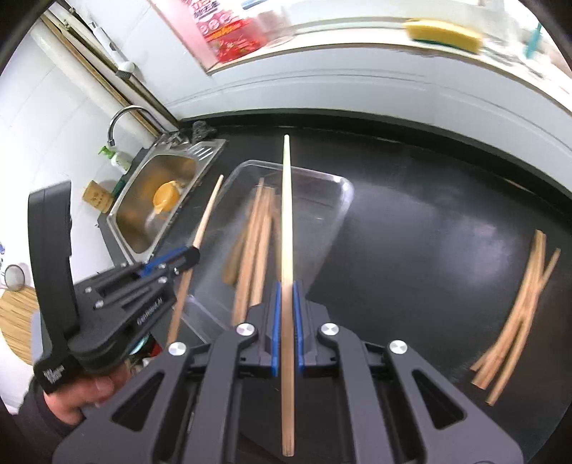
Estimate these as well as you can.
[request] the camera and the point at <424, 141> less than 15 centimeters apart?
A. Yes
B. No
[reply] B.
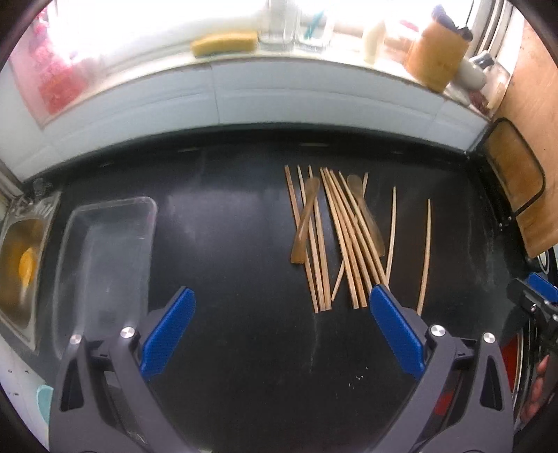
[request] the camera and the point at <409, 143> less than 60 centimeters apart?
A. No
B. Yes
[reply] B.
